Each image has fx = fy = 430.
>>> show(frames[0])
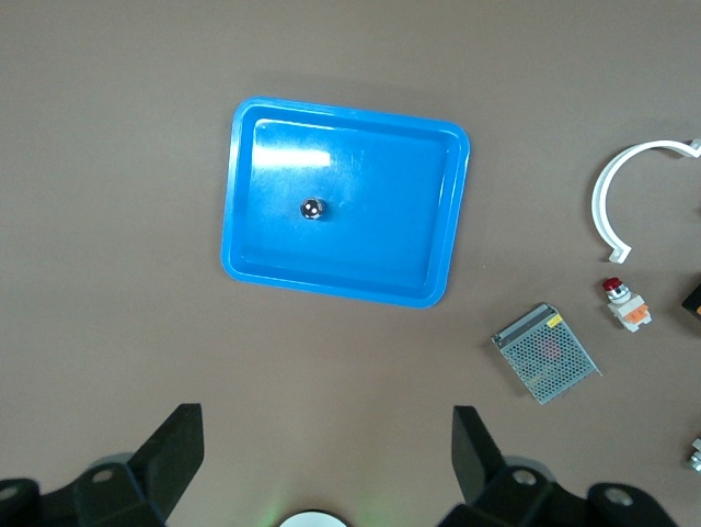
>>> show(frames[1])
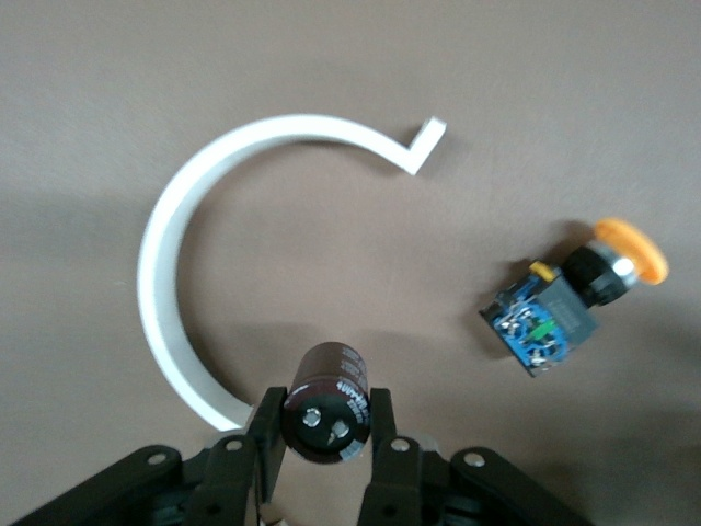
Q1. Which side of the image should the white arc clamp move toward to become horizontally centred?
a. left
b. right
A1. b

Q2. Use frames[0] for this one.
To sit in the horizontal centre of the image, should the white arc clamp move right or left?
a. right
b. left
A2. b

